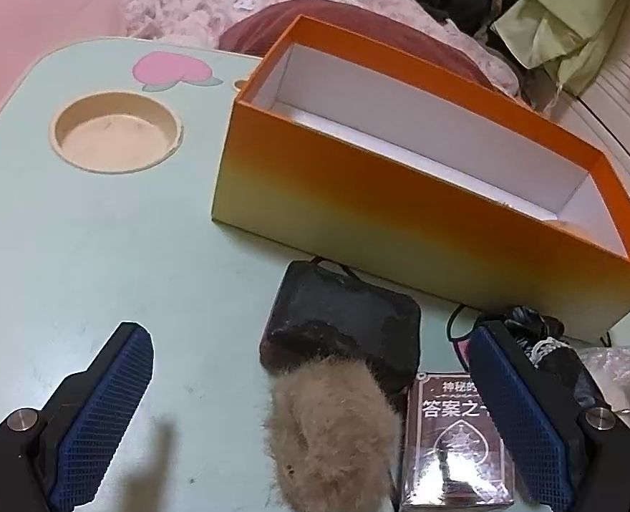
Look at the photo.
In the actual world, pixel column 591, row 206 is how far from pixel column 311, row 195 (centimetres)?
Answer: 22.1
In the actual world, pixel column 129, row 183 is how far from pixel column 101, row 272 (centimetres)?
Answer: 5.6
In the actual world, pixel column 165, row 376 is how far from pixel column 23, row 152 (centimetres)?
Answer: 14.7
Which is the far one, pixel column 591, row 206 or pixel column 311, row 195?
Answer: pixel column 591, row 206
